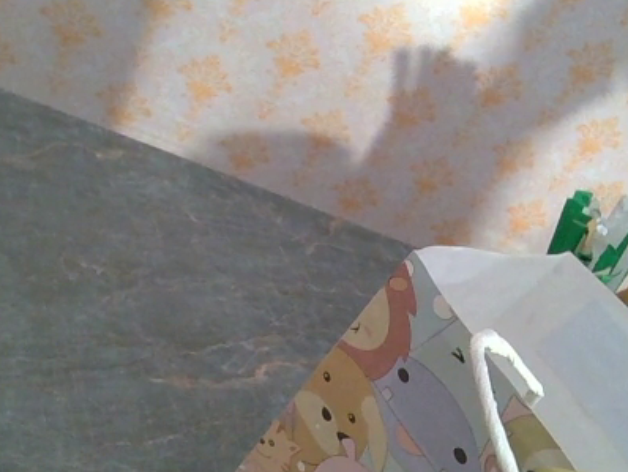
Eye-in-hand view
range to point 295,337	57.7 cm
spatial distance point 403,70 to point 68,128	35.7 cm
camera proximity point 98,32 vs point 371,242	Point 98,32
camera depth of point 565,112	71.3 cm
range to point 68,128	64.4 cm
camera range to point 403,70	66.7 cm
